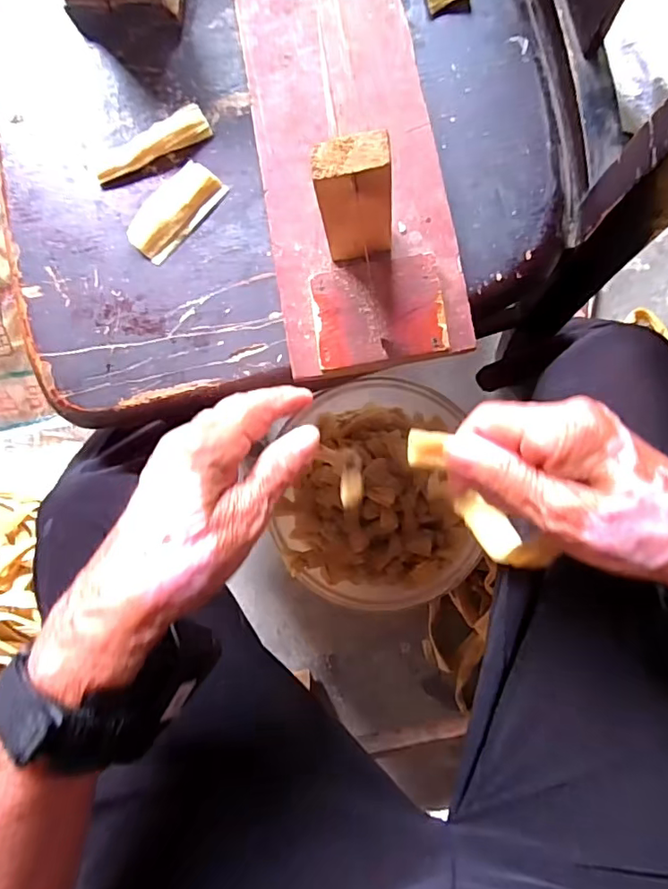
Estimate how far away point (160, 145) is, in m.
0.39
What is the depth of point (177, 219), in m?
0.38
